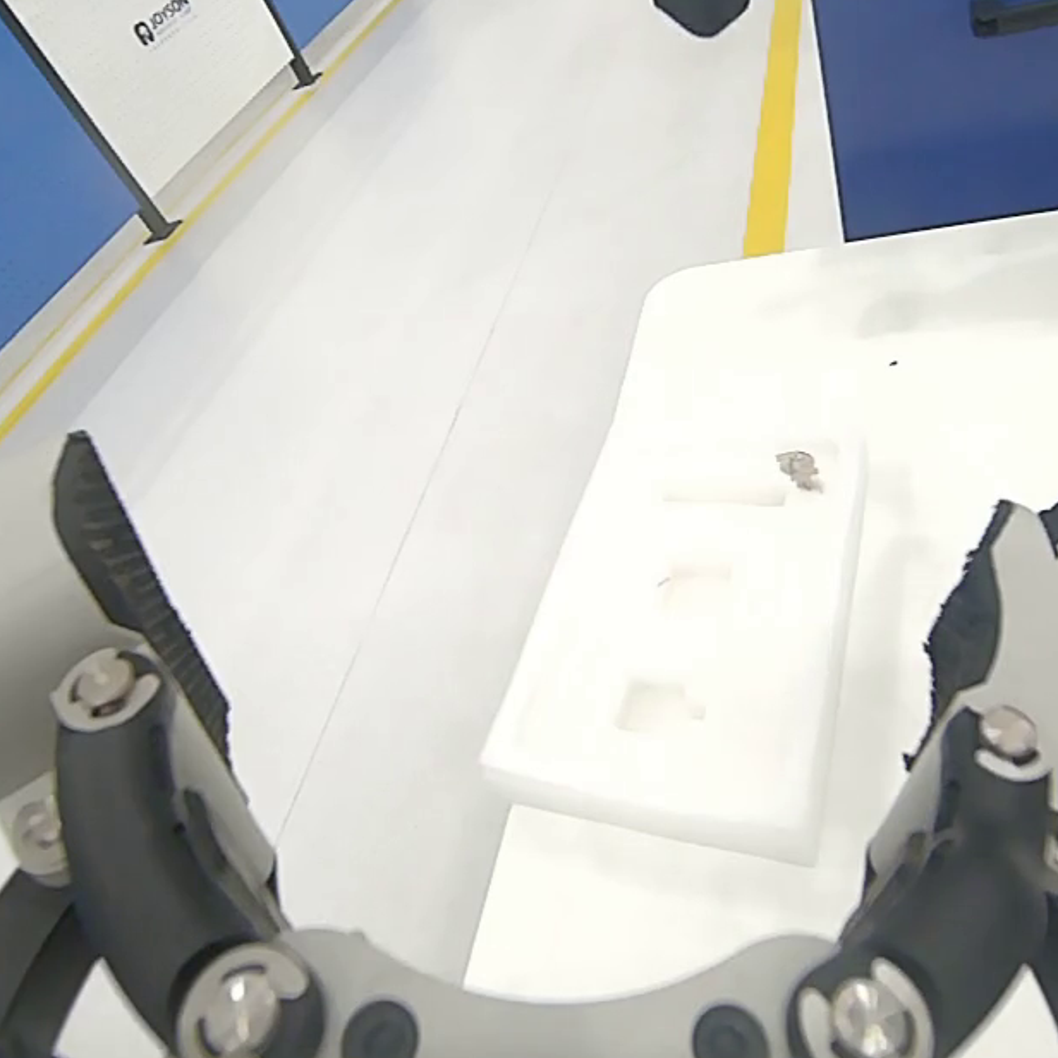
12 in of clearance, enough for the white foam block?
yes
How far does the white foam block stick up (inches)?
1.3
